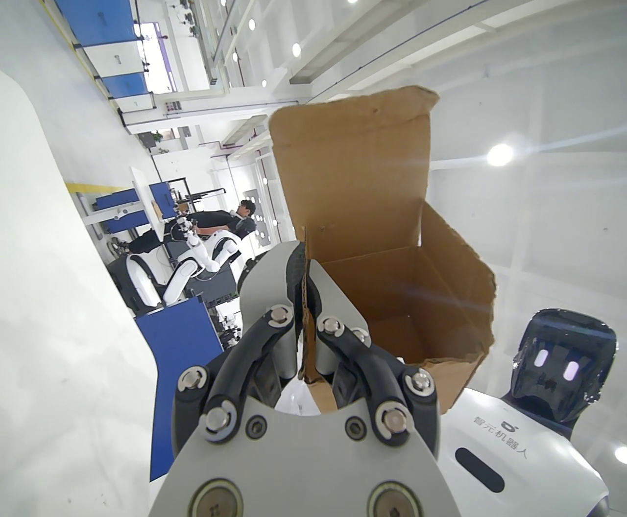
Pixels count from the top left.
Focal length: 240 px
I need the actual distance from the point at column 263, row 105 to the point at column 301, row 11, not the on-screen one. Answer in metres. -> 2.20 meters
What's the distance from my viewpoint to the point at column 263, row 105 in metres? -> 6.26 meters
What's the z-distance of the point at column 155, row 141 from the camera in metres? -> 5.99 meters
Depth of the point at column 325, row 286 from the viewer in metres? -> 0.11 meters
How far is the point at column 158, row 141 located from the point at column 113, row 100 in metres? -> 1.51 meters
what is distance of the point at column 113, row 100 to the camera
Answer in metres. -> 4.50 meters
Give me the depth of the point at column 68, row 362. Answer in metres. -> 0.25 meters
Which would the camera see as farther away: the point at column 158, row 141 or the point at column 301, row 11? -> the point at column 158, row 141
